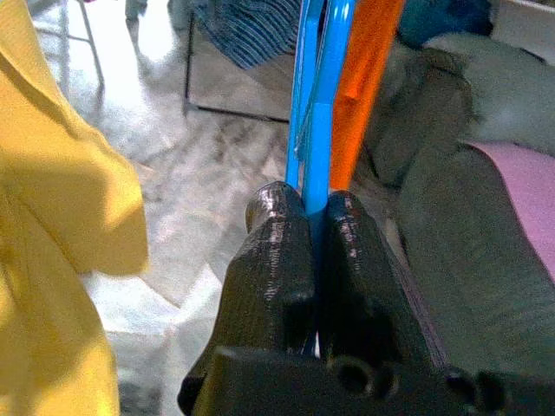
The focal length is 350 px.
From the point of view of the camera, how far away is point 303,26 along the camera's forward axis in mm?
133

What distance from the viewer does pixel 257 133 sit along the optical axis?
1.246 m

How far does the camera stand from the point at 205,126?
3.979ft

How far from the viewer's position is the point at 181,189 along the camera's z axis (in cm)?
100.1

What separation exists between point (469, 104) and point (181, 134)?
0.833m

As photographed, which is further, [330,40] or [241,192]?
[241,192]

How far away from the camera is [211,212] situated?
0.971 metres

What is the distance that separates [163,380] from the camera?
701 millimetres

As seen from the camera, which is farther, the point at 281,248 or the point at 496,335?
the point at 496,335

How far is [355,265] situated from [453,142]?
87.4 cm

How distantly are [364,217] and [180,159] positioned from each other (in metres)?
1.058

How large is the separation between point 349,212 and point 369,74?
0.772m

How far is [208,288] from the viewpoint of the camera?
32.85 inches

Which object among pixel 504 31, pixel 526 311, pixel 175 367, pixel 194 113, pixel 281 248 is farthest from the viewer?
pixel 194 113

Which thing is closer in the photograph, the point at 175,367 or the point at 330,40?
the point at 330,40

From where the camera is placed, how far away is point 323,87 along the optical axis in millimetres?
84

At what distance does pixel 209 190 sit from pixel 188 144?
0.682 feet

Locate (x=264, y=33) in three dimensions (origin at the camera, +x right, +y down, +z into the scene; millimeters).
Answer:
(-25, -369, 755)

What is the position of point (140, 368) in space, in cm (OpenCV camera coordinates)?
(-27.3, 33.0, 70.6)

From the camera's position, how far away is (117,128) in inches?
43.69

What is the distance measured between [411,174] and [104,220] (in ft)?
3.010

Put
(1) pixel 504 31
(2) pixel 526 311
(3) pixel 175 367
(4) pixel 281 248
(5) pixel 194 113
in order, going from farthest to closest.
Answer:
1. (5) pixel 194 113
2. (1) pixel 504 31
3. (3) pixel 175 367
4. (2) pixel 526 311
5. (4) pixel 281 248

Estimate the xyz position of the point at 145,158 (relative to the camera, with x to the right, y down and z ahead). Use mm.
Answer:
(-393, -140, 1052)
